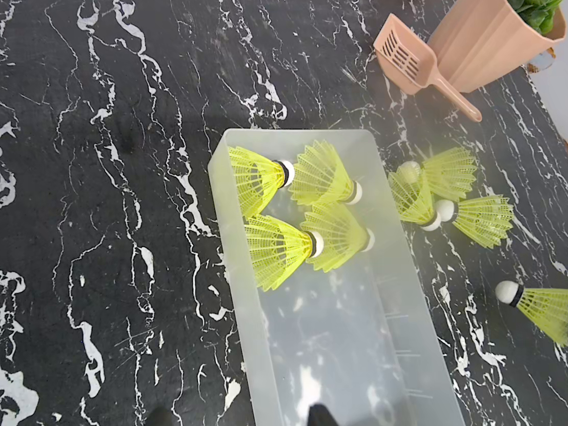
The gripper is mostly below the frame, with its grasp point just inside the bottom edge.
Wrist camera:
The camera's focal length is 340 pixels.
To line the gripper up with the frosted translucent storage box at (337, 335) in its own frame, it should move 0.094 meters right and 0.155 meters down.
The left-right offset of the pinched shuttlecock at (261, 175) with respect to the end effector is 0.017 meters right.
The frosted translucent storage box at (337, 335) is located 0.268 meters from the end effector's fingertips.
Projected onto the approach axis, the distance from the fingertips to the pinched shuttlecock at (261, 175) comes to 0.225 meters.
